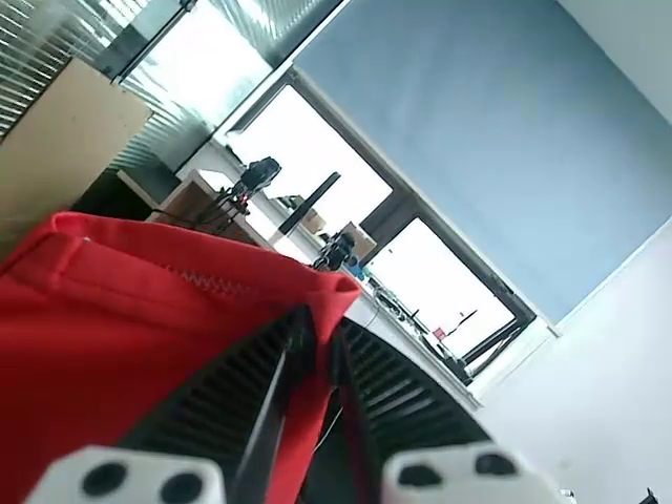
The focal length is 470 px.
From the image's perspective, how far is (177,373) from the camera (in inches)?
5.60

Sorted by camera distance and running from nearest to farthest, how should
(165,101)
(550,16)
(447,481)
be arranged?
(447,481) → (165,101) → (550,16)

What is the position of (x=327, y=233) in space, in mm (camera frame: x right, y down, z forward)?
(-111, -105, 2643)

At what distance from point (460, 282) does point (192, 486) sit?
8.756 feet

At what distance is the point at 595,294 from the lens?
7.975 feet

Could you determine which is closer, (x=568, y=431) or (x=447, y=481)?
(x=447, y=481)

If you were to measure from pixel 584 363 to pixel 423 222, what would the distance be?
3.638 ft

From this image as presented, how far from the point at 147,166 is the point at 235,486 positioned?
2003 millimetres

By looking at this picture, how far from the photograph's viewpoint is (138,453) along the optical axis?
0.252 feet

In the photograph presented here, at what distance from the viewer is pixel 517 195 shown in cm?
233.6

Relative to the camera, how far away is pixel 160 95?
1.501m

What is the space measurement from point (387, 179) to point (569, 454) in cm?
173.0

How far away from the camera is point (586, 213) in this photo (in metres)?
2.340

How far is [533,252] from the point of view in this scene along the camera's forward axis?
2366 millimetres

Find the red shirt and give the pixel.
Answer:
(127, 336)

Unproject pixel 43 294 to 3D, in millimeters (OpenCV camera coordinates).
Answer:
(-90, 12, 140)

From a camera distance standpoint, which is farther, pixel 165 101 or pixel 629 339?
pixel 629 339

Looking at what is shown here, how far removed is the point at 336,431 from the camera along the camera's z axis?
198.7 centimetres
